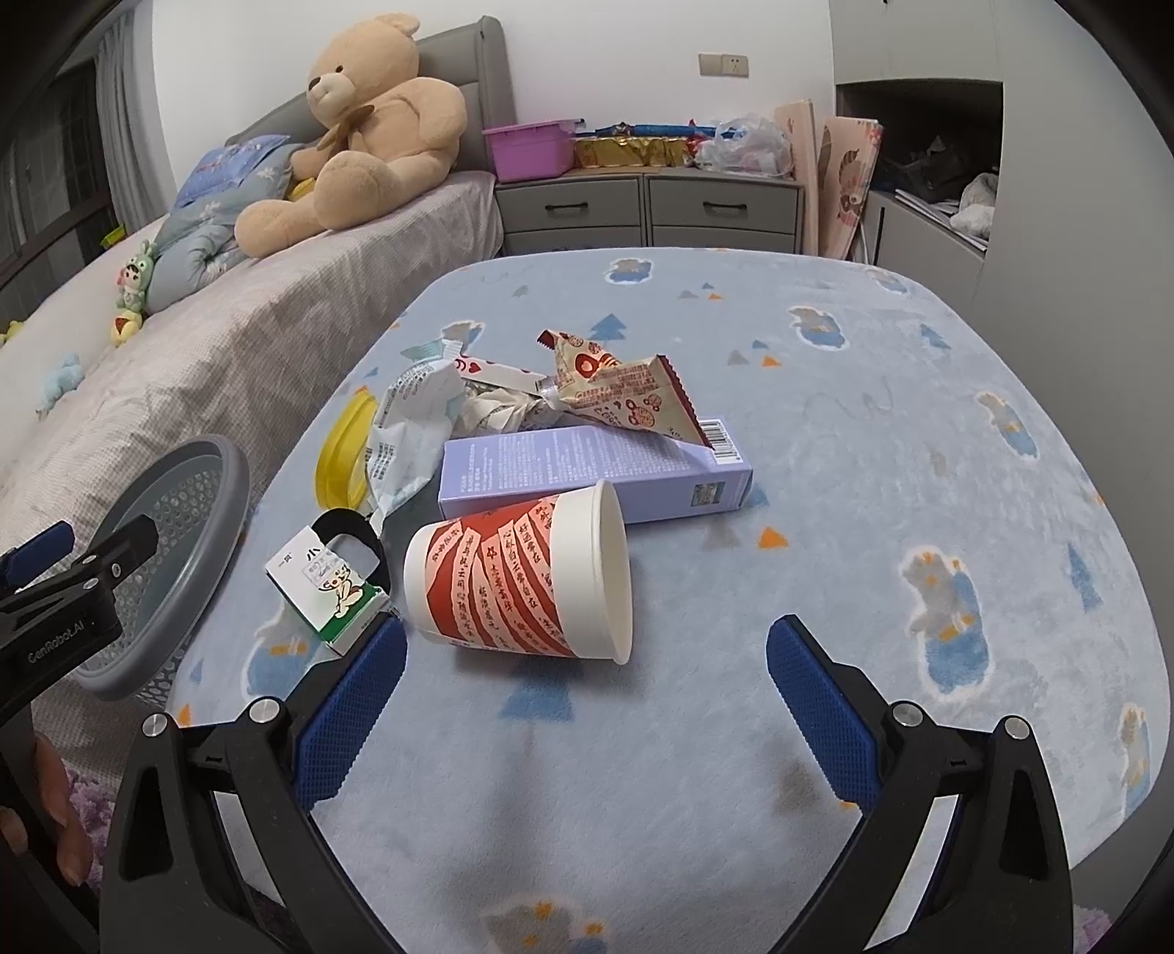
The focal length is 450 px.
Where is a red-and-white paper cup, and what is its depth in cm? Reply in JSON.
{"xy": [536, 577], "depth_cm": 14.6}
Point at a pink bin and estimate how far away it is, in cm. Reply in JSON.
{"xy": [536, 150], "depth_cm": 104.8}
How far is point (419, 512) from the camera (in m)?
0.253
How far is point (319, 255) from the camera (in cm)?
64.3
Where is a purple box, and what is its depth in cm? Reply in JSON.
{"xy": [662, 478], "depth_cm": 20.7}
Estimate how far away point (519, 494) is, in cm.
20.1
